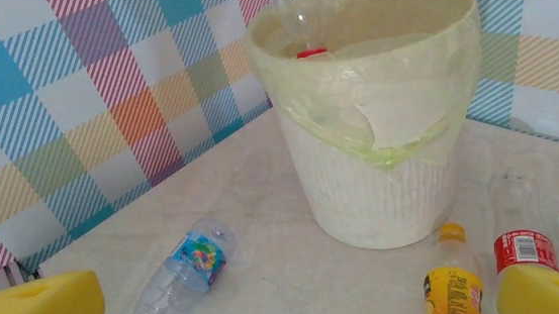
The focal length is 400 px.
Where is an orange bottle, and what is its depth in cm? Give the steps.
Pixel: (451, 312)
Edges: (426, 301), (480, 301)
Apparent size = 480 − 426 = 54 px
True size ≈ 5.5 cm
Distance from the camera = focal length × true size / apparent size = 400 × 5.5 / 54 = 40.7 cm
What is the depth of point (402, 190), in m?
0.468
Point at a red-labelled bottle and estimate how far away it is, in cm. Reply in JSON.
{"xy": [521, 249], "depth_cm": 43.4}
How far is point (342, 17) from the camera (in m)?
0.585
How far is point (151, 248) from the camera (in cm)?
64.6
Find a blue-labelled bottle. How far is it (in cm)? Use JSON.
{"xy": [184, 280], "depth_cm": 51.2}
